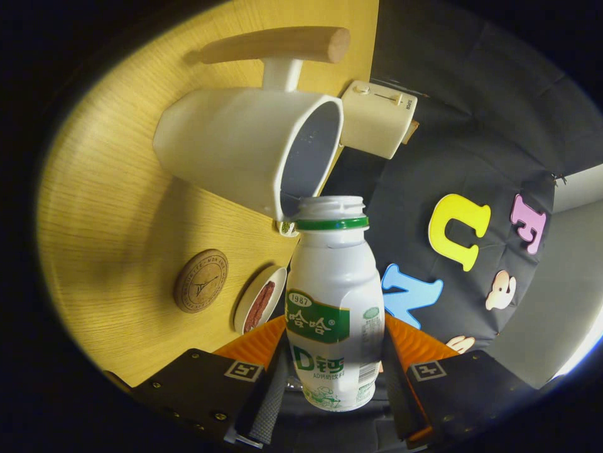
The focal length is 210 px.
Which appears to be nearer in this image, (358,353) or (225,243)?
(358,353)

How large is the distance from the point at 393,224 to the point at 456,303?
1.588ft

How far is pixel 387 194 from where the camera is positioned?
67.3cm

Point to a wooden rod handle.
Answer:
(278, 46)

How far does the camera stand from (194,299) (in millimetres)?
211

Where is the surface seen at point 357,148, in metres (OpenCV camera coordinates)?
(0.144, -0.247, 0.509)

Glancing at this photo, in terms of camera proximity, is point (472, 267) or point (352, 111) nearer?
point (352, 111)

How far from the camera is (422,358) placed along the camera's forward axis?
0.223ft

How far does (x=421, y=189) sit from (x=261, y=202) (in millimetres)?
734

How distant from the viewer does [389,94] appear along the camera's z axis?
0.998 feet

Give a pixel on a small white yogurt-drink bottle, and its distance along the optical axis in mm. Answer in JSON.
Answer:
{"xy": [335, 301], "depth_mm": 85}

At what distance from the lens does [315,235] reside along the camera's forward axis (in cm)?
9.2

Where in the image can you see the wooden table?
(114, 207)

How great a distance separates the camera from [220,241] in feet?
0.819

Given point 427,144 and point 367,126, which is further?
point 427,144

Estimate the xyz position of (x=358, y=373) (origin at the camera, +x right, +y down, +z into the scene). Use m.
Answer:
(0.030, 0.103, 0.091)

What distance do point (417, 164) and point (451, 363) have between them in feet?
2.518

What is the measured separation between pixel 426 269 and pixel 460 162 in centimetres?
51.5

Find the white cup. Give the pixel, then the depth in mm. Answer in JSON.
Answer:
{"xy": [245, 148], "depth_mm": 64}

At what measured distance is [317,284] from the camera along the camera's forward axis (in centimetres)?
8.9

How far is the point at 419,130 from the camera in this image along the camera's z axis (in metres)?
0.631

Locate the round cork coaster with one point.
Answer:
(201,281)
